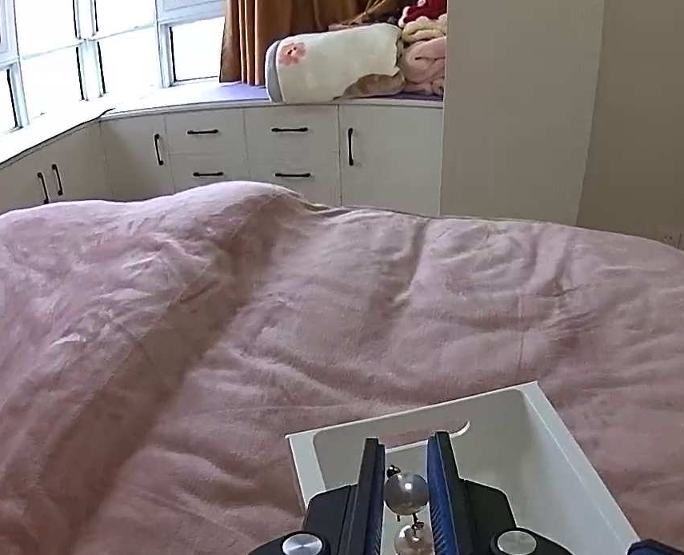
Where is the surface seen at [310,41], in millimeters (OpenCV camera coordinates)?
(-121, -795, 1525)

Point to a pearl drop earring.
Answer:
(412,533)

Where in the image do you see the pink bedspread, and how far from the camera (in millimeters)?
(150, 353), 483 millimeters

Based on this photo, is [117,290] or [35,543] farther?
[117,290]

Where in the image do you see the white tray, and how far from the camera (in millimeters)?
[586, 489], 260 millimeters

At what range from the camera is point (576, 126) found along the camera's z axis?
1107 mm

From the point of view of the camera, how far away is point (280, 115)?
1664 millimetres

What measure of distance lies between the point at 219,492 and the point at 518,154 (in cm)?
111.5

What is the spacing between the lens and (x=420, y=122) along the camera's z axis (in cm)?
151.7

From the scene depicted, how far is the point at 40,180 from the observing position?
1596 millimetres

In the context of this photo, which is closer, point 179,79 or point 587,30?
point 587,30

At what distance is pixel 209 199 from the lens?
2.511ft

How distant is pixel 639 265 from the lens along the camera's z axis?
637 millimetres

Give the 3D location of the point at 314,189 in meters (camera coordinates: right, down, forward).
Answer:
(-0.104, -0.320, 1.762)

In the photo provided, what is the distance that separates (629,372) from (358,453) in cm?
32.8

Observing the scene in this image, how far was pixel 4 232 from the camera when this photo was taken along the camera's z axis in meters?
0.88

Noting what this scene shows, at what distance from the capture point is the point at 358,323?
560 mm

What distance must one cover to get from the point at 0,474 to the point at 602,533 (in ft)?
1.59

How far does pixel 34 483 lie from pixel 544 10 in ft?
4.21

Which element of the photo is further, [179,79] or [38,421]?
[179,79]
